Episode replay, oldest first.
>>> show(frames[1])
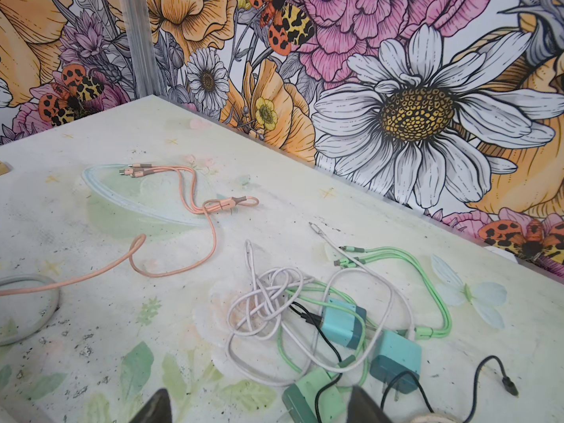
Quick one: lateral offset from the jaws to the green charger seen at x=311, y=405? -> Right: 4.8 centimeters
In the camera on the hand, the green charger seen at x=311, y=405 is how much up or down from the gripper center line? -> Down: 13.3 centimeters
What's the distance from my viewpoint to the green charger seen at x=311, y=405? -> About 23.5 centimeters
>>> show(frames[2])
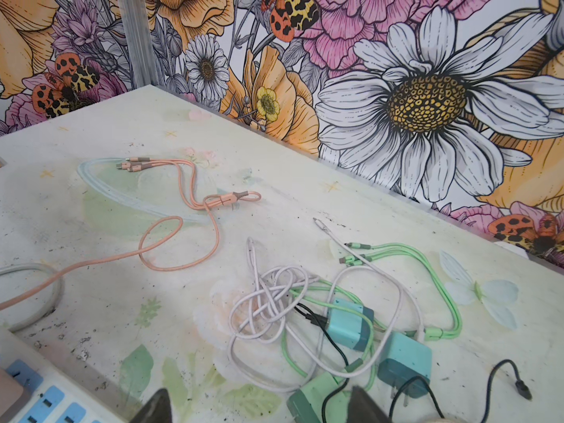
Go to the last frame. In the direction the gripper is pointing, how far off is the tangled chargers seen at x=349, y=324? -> About 15.3 centimeters
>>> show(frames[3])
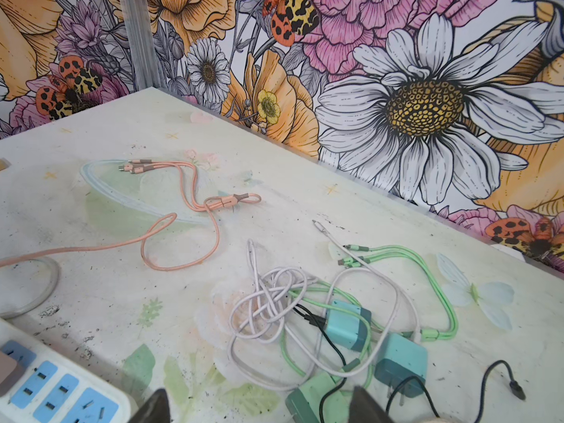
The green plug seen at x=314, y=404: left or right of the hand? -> Right
